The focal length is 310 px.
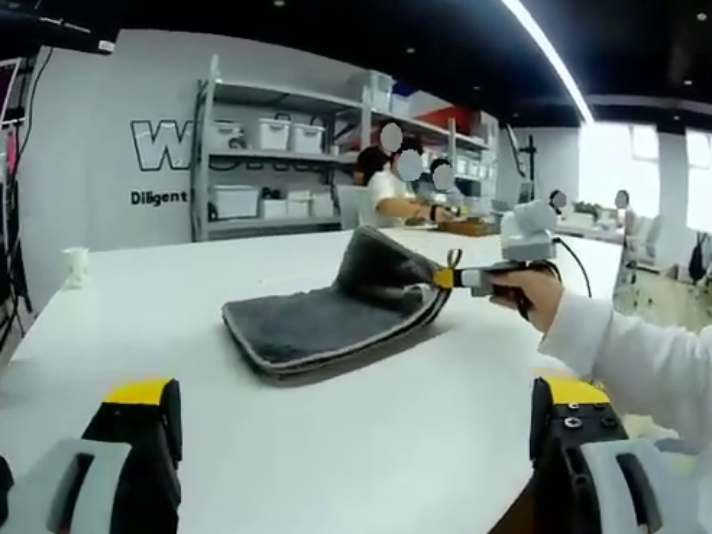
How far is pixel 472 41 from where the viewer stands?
2.66 metres

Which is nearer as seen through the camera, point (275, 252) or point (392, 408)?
point (392, 408)

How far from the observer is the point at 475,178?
4390 millimetres

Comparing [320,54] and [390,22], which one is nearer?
[390,22]

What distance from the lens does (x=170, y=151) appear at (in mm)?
2215

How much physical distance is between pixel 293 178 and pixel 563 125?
528.5cm

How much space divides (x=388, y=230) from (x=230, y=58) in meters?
2.43

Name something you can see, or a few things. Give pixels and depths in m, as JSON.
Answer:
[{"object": "white table", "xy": [361, 466], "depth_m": 0.193}]

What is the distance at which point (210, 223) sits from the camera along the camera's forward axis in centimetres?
215.5

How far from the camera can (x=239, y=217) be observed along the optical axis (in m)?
2.45

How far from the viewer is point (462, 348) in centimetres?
37.7

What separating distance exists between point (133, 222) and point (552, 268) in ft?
9.36

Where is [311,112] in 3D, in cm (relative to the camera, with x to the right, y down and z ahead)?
(-47.5, -166.1, 297.7)

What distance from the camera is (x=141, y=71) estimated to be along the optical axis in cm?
178.8

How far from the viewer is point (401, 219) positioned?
6.160 feet

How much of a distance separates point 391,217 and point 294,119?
73.02 inches

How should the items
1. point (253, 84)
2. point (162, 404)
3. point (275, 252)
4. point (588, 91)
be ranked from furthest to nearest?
1. point (588, 91)
2. point (253, 84)
3. point (275, 252)
4. point (162, 404)

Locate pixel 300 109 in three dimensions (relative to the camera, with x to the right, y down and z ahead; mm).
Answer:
(-571, -1609, 2806)
